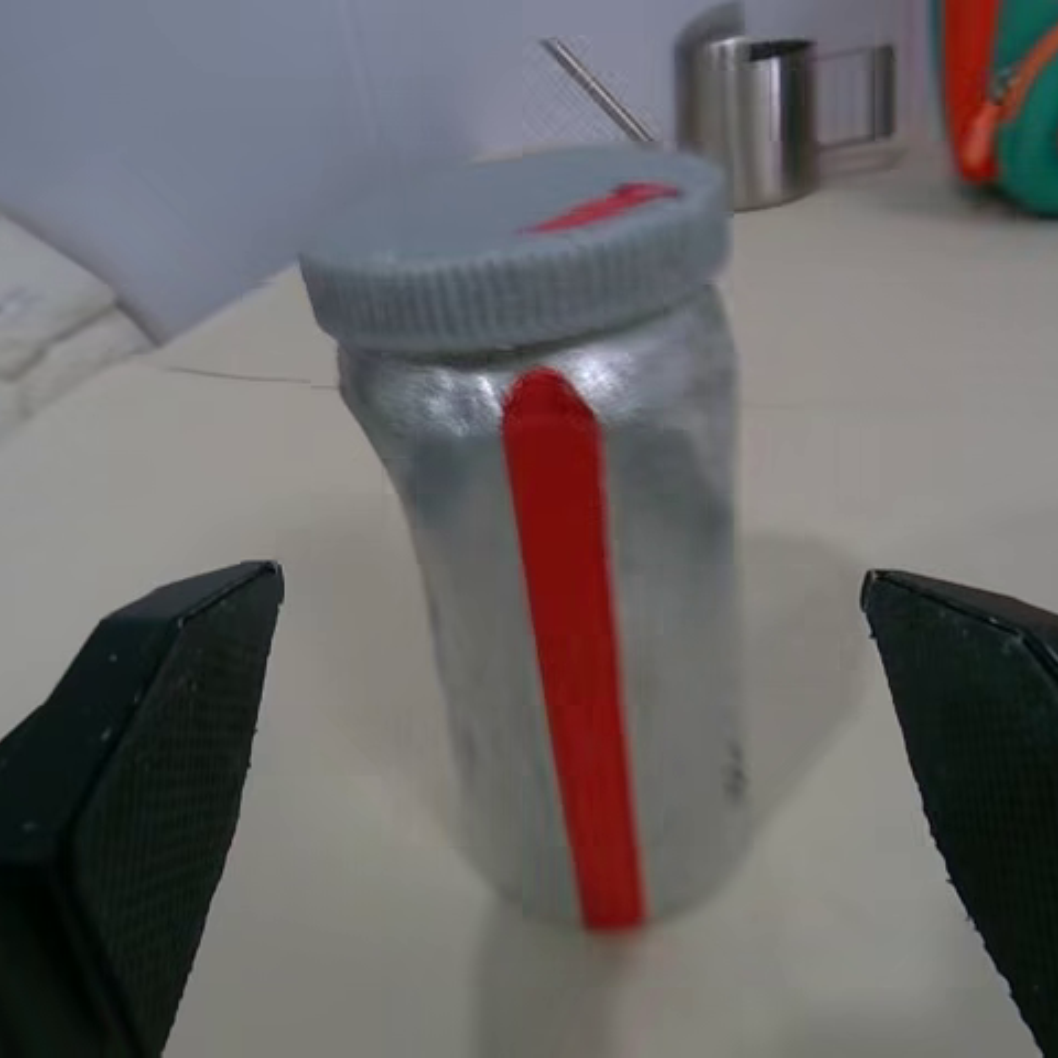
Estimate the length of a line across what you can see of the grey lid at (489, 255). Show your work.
Real size ≈ 5.7 cm
Edge pixels: (304, 284), (729, 219)
Apparent size = √((729 − 304)² + (284 − 219)²) = 430 px
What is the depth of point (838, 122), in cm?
48.7
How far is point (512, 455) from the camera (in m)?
0.104
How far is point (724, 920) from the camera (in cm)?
14.8
